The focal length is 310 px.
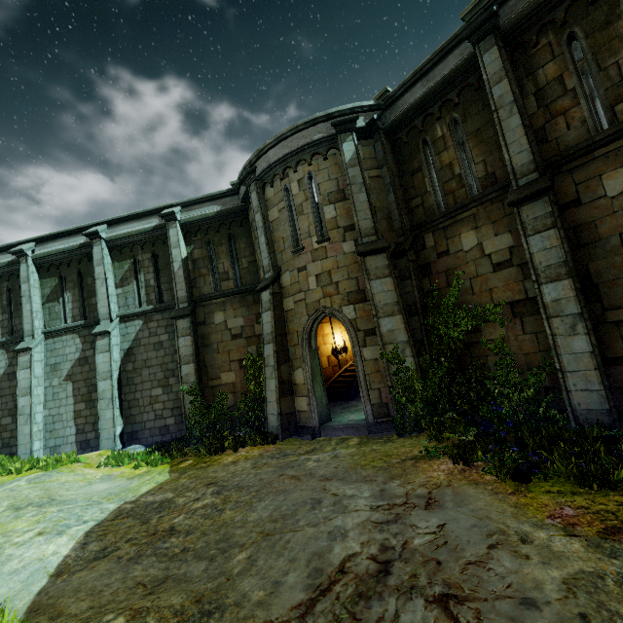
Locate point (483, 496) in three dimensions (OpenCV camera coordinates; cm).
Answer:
(253, 273, 458)

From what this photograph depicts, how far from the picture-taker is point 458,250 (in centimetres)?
894

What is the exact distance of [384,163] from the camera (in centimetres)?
1033

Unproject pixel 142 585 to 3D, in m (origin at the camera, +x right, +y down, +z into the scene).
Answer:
(-2.17, 3.53, 4.01)

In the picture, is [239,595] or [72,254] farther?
[72,254]

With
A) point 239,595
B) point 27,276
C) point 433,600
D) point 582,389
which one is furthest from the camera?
point 27,276

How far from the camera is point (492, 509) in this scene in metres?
4.23

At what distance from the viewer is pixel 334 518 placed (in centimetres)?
479

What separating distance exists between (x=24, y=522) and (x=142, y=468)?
3.90 metres

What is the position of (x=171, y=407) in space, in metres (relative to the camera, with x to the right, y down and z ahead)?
(-5.74, 3.94, 12.80)

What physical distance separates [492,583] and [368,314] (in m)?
7.15

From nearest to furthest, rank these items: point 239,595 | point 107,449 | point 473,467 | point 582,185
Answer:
point 239,595 < point 473,467 < point 582,185 < point 107,449

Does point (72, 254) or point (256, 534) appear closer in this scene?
point (256, 534)

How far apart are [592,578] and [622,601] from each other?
269 mm

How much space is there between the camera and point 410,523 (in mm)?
4289

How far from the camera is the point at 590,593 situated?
2.76 metres

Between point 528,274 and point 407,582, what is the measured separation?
7.13m

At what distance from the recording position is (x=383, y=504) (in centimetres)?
490

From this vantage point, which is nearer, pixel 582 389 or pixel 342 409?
pixel 582 389

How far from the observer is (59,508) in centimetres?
670

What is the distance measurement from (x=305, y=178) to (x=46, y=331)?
1344 cm

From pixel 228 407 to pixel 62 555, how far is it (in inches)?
290

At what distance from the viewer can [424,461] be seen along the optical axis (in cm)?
620
